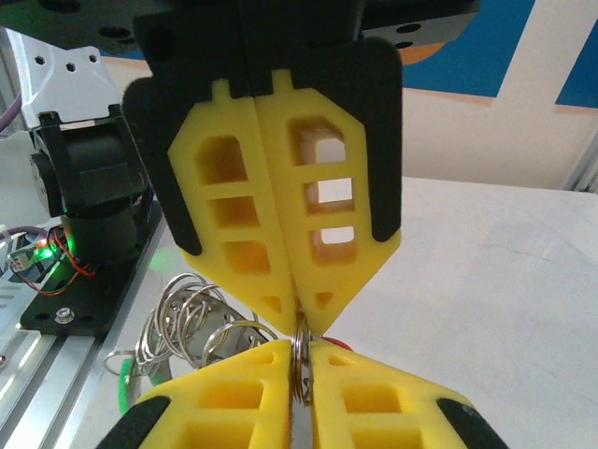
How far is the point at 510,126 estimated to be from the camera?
649 mm

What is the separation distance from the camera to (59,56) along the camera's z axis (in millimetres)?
261

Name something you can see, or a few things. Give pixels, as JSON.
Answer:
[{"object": "green tag", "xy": [123, 387]}]

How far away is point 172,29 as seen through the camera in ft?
0.214

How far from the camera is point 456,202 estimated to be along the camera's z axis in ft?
1.848

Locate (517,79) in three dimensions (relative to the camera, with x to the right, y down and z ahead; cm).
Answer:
(36.4, -23.9, 60.2)

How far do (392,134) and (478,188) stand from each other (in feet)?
2.027

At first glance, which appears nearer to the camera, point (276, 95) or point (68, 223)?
point (276, 95)

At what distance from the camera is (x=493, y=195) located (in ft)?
1.967

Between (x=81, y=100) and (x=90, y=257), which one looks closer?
(x=81, y=100)

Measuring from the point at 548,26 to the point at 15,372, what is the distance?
0.777m

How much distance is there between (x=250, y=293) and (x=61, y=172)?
0.245 m

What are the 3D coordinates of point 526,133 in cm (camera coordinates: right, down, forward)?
(41.4, -16.5, 65.8)

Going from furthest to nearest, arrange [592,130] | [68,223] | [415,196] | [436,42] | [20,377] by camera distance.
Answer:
[592,130], [415,196], [68,223], [20,377], [436,42]

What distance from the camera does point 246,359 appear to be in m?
0.079

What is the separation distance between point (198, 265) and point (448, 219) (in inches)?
19.31

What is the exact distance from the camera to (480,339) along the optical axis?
13.56 inches

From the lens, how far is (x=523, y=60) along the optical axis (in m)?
0.584
